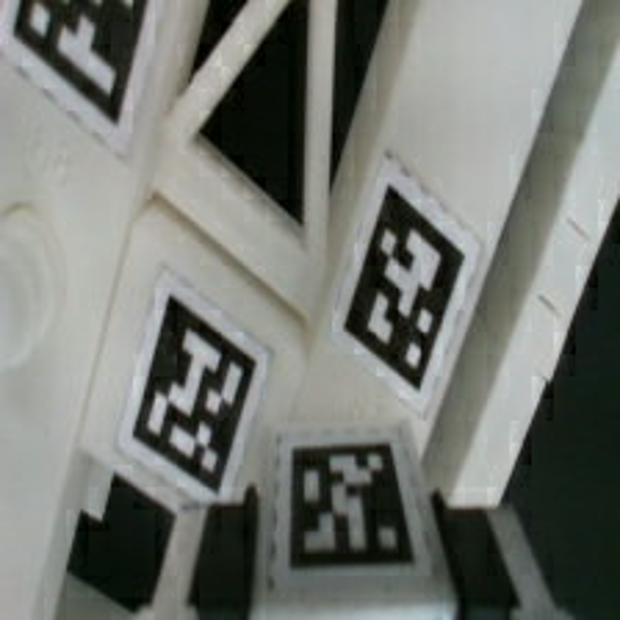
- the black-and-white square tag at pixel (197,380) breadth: 2.6 centimetres
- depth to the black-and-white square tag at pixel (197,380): 9.6 centimetres
